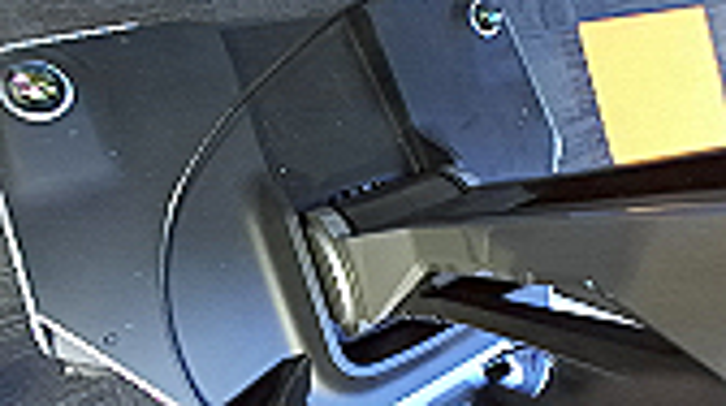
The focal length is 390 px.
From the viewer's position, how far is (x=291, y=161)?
0.45 metres

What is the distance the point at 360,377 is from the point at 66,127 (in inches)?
14.44

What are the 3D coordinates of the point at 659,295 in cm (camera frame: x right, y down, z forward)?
(10.1, 2.8, 12.9)

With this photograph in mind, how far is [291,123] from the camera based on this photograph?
18.39 inches

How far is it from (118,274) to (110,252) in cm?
2.1

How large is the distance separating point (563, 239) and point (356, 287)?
0.20 m

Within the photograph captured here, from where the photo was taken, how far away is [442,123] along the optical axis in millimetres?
509

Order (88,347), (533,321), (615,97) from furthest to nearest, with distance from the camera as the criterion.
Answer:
(615,97) → (88,347) → (533,321)

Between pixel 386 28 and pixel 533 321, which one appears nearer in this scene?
pixel 533 321

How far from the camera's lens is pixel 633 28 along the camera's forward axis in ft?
3.80

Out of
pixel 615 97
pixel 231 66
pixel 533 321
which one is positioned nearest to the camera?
pixel 533 321

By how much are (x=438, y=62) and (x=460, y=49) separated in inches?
1.77

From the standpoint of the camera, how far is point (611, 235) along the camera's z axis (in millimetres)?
141

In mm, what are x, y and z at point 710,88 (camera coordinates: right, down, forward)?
(1159, -412, 1262)

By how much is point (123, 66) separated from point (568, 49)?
1088 millimetres

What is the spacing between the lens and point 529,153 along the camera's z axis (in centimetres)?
55.2

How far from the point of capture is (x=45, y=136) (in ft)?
1.14

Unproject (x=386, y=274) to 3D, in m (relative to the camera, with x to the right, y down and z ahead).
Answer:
(0.022, 0.045, 0.289)

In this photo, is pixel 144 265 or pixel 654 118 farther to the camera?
pixel 654 118

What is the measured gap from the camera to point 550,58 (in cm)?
101.9

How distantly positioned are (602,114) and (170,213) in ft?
3.73

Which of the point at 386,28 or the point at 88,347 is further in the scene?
the point at 386,28

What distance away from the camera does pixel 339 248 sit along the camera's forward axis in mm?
332
